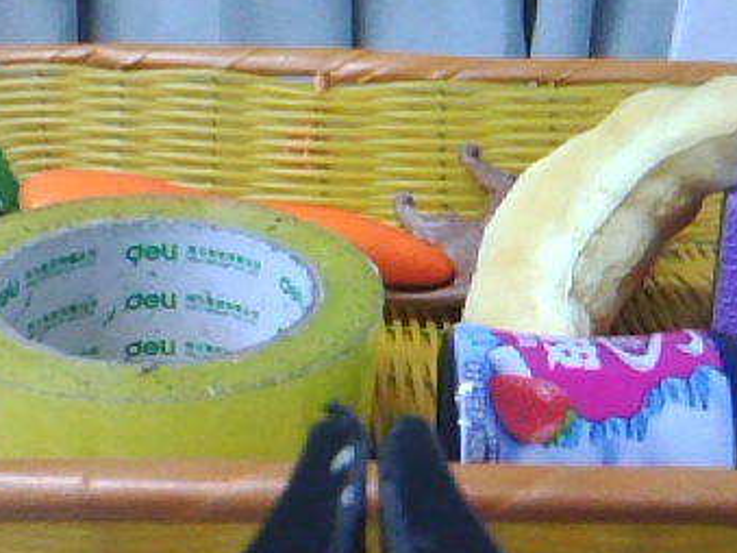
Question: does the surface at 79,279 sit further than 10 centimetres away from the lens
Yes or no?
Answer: yes

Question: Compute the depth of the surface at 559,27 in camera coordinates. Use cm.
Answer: Approximately 61.6 centimetres.

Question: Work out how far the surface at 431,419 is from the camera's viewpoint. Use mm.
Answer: 308 millimetres.

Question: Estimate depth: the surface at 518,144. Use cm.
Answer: 42.2 centimetres, roughly.

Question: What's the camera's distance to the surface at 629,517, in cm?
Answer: The camera is 16.9 centimetres from the surface at 629,517.

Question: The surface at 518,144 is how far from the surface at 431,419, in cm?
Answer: Approximately 15.3 centimetres.

